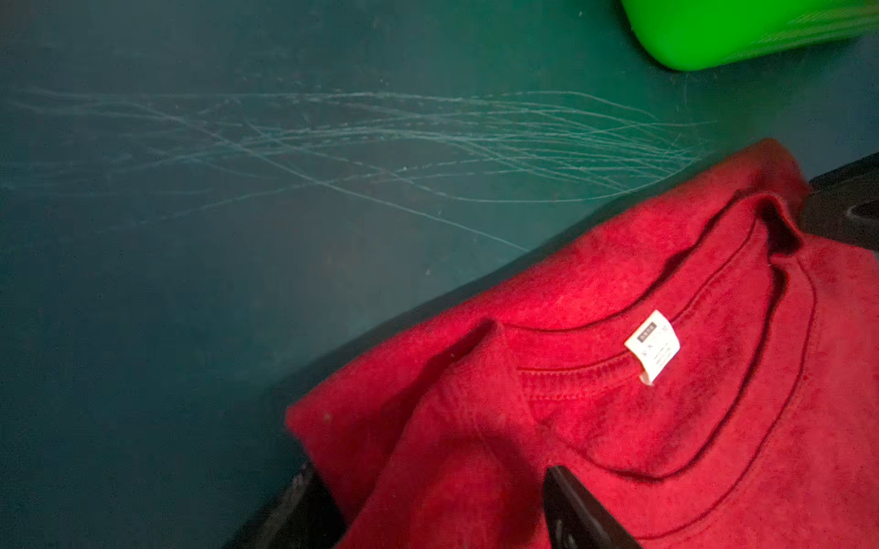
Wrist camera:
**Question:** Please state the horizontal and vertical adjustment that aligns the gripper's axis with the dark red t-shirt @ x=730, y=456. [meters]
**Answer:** right: 0.128 m, down: 0.032 m

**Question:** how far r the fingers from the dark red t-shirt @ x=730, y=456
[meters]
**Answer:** 0.134 m

